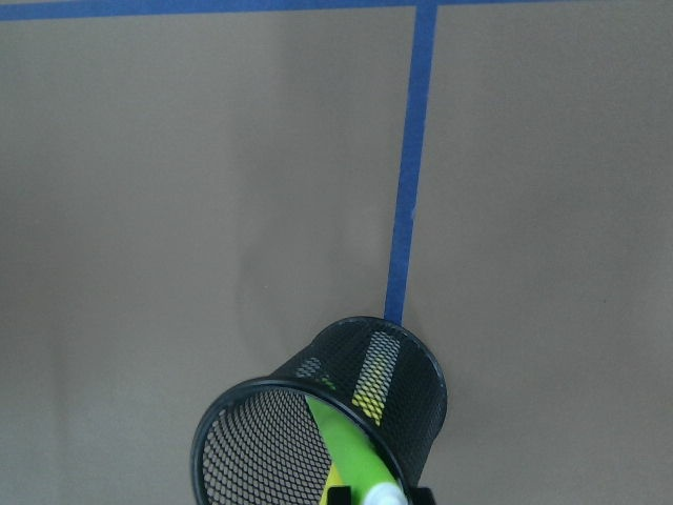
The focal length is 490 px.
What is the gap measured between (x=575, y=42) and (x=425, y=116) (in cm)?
7.0

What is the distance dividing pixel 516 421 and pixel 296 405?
10.9cm

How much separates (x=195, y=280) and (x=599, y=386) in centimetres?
22.5

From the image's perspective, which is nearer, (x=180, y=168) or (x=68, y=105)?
(x=180, y=168)

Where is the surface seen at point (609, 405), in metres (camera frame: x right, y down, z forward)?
(0.126, 0.071, 0.223)

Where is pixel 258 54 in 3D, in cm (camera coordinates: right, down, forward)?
(-4.2, -10.5, 26.0)

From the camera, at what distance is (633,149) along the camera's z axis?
205 mm

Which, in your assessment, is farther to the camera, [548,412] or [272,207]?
[272,207]

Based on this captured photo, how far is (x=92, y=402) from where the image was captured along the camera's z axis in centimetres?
34.5

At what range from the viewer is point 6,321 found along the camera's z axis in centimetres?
36.5

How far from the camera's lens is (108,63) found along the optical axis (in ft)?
0.97

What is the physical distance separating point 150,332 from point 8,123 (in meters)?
0.18

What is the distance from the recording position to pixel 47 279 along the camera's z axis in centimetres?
34.2

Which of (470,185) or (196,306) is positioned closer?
(470,185)

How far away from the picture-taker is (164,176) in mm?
293

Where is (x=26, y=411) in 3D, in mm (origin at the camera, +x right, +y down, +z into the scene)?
(-239, 125, 373)

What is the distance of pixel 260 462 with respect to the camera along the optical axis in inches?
8.67

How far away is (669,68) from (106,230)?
0.32m

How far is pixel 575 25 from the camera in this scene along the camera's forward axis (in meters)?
0.21

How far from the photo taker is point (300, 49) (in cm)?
25.1

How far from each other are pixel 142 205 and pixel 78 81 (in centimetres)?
9.0

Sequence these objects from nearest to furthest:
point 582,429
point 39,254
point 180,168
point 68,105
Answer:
point 582,429
point 180,168
point 68,105
point 39,254

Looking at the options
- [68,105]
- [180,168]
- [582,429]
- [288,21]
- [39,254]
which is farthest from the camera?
[39,254]
